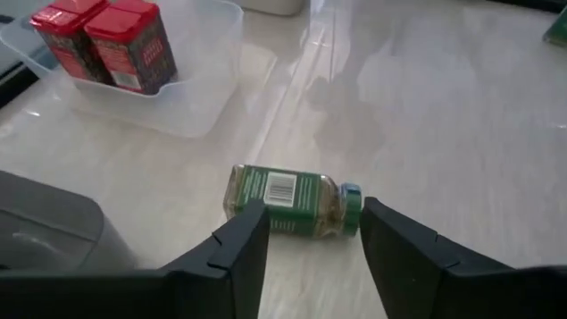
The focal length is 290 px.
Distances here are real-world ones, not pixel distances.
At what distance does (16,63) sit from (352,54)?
41.1 centimetres

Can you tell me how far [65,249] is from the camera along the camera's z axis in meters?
0.16

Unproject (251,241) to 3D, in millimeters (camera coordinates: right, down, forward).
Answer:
(-8, 21, 73)

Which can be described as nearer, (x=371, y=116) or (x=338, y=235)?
(x=338, y=235)

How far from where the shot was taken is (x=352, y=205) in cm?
22.4

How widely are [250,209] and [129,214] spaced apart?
8.20 inches

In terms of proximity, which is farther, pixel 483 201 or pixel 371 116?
pixel 371 116

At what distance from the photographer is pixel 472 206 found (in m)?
0.27

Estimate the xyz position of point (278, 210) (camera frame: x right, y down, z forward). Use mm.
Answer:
(-4, 39, 221)

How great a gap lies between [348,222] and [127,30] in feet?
0.85

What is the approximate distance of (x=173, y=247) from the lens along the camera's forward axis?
24.2cm

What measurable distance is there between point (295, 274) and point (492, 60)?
41.6 centimetres

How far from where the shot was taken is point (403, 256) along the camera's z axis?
7.2 centimetres

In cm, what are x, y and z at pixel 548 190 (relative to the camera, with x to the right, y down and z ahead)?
(27.0, 3.2, 28.7)

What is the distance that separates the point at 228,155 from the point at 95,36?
165 mm

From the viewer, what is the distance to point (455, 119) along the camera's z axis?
339 mm

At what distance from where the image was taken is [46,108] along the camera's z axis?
1.062 ft

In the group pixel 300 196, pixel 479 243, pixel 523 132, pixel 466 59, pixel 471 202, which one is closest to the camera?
pixel 300 196

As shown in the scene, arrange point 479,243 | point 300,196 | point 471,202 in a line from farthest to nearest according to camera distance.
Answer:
point 471,202
point 479,243
point 300,196

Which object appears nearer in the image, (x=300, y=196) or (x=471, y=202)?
(x=300, y=196)

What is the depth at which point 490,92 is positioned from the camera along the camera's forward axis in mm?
370

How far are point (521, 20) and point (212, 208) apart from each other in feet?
1.92

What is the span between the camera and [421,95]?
361 millimetres
